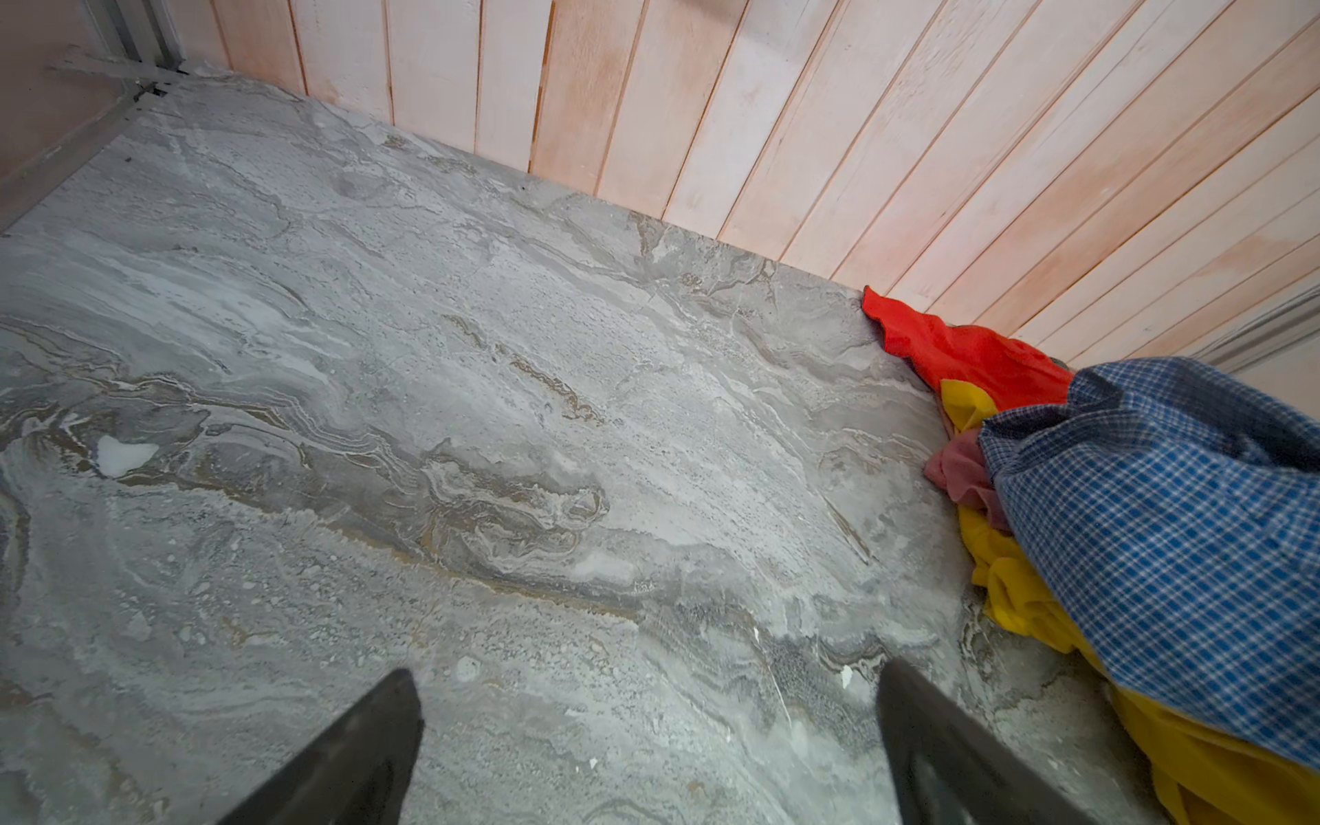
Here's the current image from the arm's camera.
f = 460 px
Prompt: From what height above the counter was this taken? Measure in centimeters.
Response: 24.8

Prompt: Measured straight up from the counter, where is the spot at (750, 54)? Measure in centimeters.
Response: 13.1

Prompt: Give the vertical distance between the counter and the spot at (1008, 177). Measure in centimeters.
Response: 13.3

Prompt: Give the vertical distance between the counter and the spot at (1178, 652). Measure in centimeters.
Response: 10.7

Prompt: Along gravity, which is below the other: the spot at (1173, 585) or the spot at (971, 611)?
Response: spot at (971, 611)

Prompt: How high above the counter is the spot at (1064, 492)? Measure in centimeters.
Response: 10.1

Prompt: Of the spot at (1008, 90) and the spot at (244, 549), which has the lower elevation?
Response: spot at (244, 549)

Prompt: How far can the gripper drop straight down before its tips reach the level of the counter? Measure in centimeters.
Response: 14.7

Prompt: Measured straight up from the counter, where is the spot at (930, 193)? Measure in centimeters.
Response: 9.7

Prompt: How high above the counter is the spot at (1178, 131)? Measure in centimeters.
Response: 21.3

